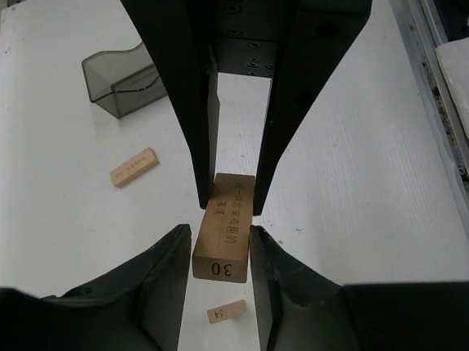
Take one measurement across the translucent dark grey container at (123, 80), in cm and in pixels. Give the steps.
Physical size ≈ 9.4 cm
Opposite edges: (108, 51), (135, 110)
Size in pixels = √((135 − 108)² + (110 − 51)²) = 65 px
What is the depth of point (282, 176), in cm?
42.4
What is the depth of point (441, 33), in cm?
40.9
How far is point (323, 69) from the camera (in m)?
0.112
